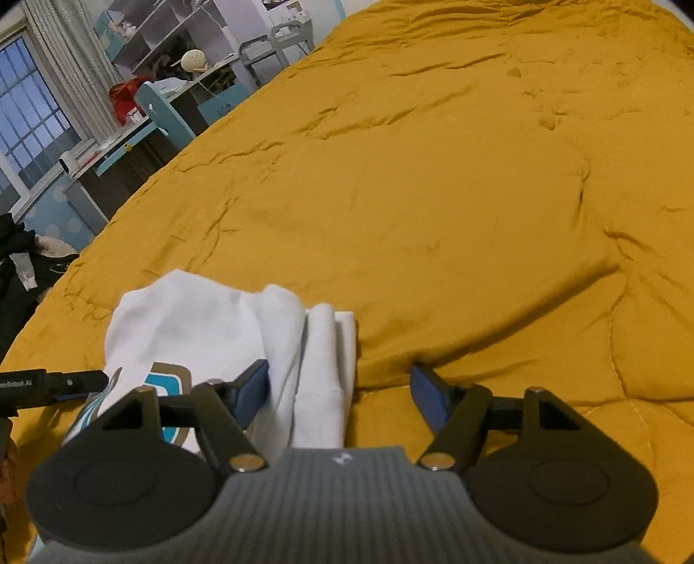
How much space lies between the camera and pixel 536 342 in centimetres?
13.4

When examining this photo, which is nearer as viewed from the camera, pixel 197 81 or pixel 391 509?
pixel 391 509

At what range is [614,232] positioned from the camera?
145mm

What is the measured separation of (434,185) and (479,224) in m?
0.059

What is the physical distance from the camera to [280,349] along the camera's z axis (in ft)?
0.406

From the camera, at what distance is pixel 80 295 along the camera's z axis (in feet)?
1.176

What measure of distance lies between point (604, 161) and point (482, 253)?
0.155 meters

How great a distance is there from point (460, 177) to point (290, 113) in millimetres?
448

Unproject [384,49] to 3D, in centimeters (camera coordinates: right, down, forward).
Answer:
(12.7, -79.1, 83.2)

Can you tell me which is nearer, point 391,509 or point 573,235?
point 391,509

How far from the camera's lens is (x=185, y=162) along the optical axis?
1.840 ft

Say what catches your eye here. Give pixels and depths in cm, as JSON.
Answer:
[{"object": "yellow quilt", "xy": [434, 195], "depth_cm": 22.2}]

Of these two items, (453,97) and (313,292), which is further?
(453,97)

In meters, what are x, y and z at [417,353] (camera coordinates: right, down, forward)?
(0.035, 0.031, 0.153)

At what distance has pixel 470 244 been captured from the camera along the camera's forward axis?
0.592 feet

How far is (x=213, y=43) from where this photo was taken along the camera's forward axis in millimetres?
1491

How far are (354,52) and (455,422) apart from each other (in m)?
1.191

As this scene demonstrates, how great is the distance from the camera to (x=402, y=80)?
1.576 ft
